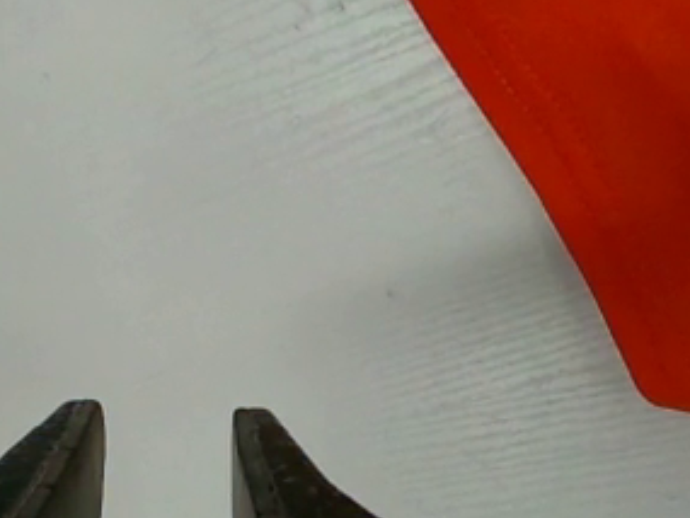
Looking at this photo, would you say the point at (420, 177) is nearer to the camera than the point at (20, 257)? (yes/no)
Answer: Yes.
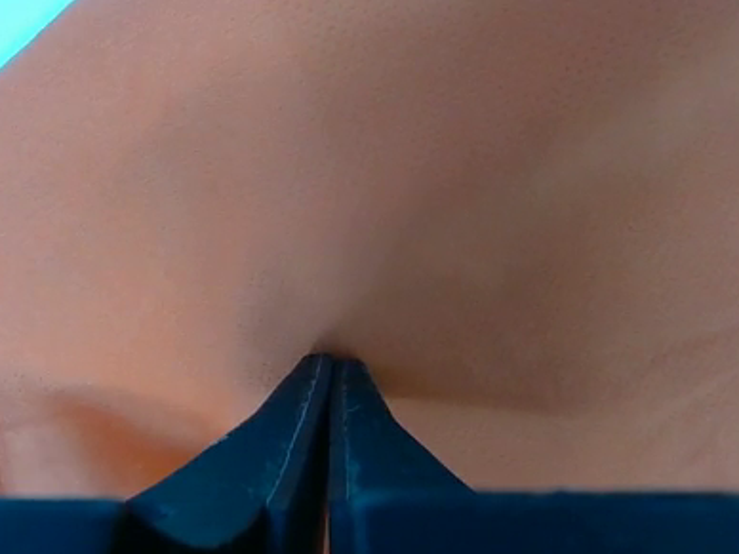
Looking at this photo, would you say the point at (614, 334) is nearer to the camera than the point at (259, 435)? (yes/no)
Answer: No.
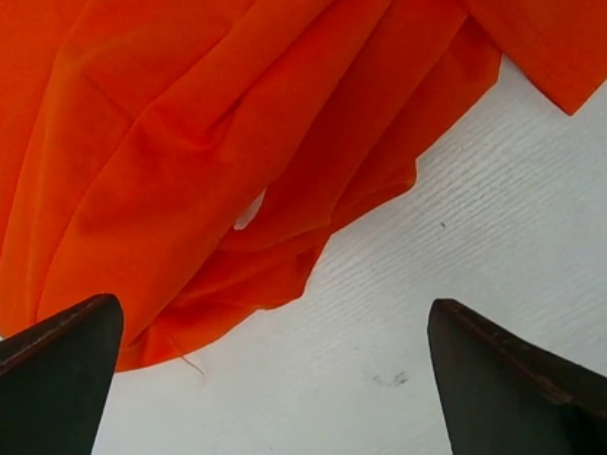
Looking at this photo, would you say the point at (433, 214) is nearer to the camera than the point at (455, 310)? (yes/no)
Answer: No.
